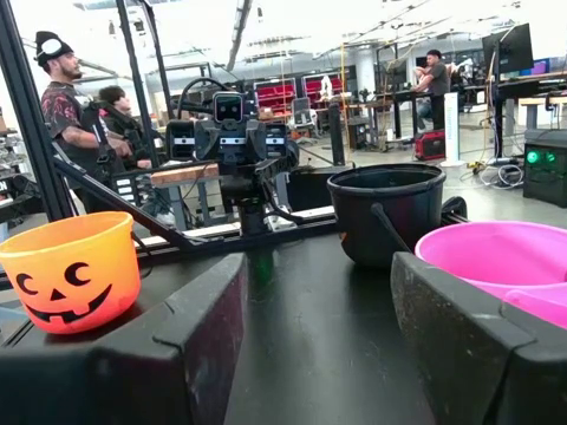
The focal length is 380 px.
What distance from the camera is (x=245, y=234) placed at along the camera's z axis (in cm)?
77.5

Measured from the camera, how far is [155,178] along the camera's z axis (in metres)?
1.942

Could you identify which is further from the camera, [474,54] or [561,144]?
[474,54]

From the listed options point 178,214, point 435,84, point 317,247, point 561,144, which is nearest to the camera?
point 317,247

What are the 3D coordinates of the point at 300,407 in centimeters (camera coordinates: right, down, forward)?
(1.5, 17.7, 34.8)

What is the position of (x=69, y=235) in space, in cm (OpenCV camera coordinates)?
(-34.0, 3.7, 60.5)

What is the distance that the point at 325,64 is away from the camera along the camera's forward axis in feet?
17.554

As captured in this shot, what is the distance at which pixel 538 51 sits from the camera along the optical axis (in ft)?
13.506

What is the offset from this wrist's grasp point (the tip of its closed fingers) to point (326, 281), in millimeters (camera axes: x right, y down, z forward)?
(55, 86, 470)

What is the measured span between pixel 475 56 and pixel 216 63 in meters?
3.517

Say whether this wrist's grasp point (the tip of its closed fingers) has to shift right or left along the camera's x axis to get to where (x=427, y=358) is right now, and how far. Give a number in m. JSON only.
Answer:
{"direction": "right", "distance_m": 0.023}

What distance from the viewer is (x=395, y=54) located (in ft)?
17.673

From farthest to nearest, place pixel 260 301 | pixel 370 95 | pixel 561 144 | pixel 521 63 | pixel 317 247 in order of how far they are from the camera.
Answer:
pixel 370 95, pixel 521 63, pixel 561 144, pixel 317 247, pixel 260 301

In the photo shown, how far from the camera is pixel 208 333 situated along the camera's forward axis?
0.230 ft

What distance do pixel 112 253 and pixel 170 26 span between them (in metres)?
5.144

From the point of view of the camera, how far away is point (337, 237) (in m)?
0.752

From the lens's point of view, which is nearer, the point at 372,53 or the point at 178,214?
the point at 178,214

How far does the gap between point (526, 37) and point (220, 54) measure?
348.9cm

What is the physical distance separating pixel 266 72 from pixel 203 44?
0.899 metres

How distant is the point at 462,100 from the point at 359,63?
1.489 m

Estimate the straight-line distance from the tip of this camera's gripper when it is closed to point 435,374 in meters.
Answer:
0.039

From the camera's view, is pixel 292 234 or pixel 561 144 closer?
pixel 292 234

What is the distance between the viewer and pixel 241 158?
61.0 centimetres

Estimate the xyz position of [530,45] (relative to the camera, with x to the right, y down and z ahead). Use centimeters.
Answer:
(225.5, -152.2, 348.4)

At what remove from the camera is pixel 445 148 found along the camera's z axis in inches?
191.21

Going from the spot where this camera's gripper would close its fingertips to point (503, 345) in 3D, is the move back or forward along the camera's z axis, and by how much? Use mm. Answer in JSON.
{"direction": "back", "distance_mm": 47}

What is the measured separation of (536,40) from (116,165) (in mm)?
4494
